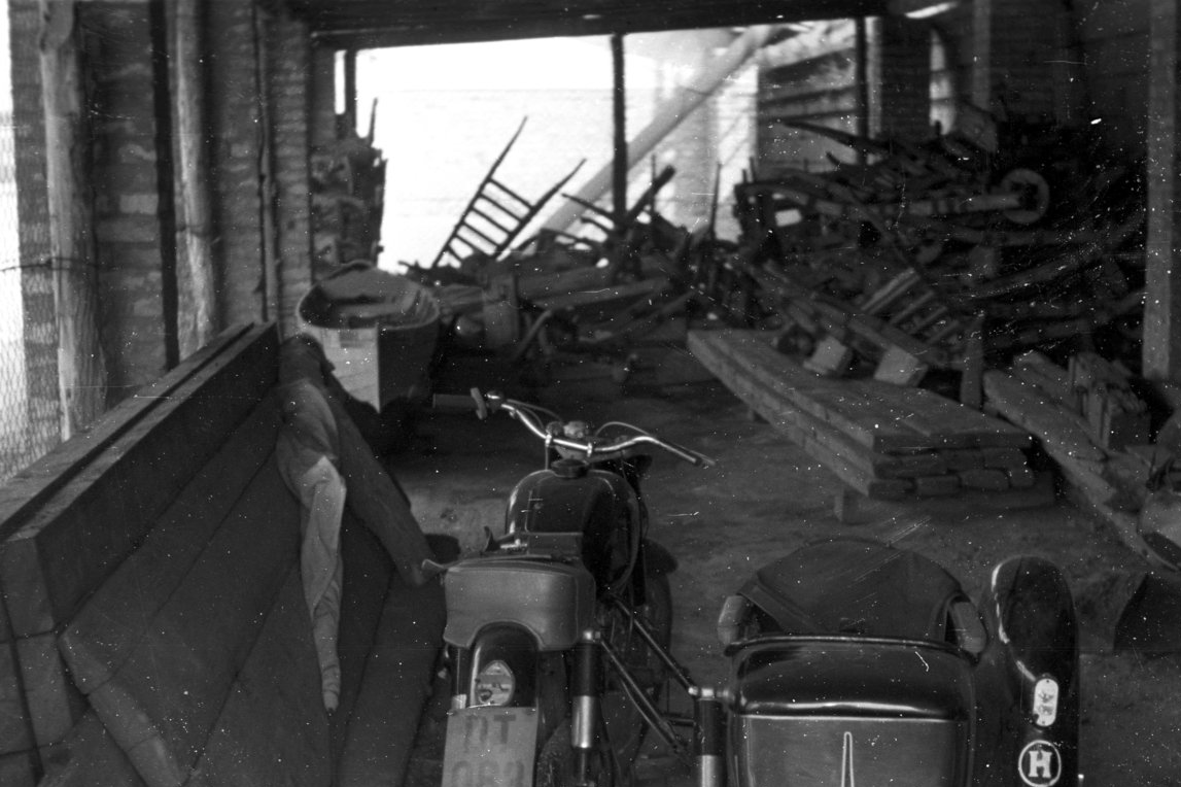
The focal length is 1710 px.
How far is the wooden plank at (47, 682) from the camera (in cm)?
339.1
